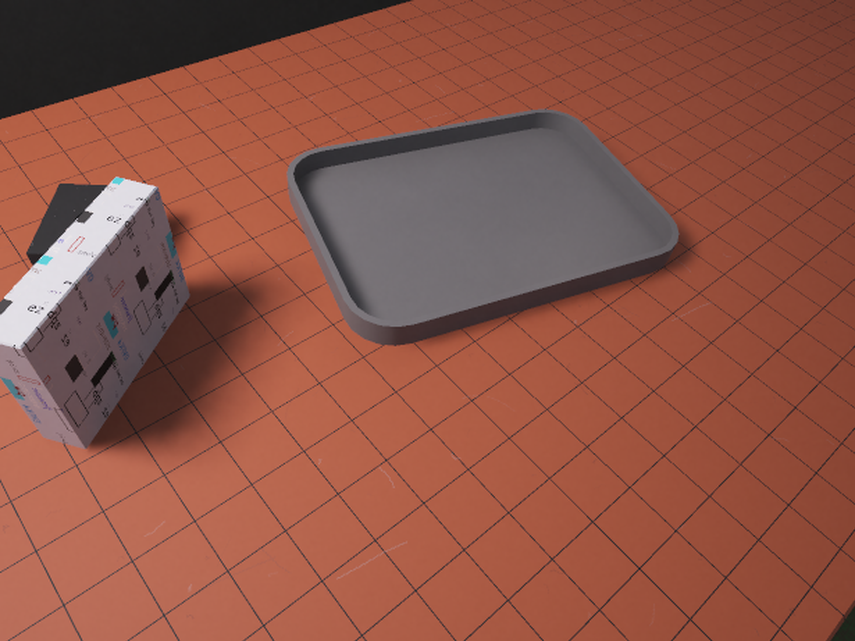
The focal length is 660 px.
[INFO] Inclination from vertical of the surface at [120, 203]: 90°
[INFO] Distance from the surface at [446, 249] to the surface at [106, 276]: 22 cm
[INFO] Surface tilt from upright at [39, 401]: 0°
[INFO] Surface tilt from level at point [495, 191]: 0°
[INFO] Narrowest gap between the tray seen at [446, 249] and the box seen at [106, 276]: 8 cm
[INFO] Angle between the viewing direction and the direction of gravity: 40°
